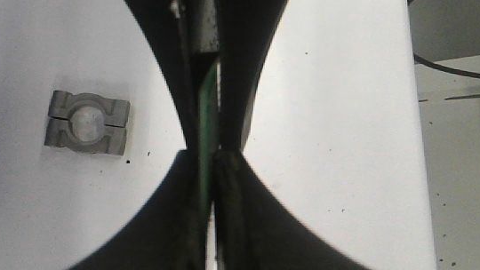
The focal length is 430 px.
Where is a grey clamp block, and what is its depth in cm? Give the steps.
Position in the image: (87, 122)
Edge pixels: (50, 118), (124, 127)
Span in the image = √((124 − 50)² + (127 − 118)²) = 75 px
Physical span ≈ 5.0 cm
Depth = focal length × physical span / span in the image = 430 × 5.0 / 75 = 28.7 cm
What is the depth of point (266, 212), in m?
0.09
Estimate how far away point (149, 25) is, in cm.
11.2
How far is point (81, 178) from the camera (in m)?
0.30
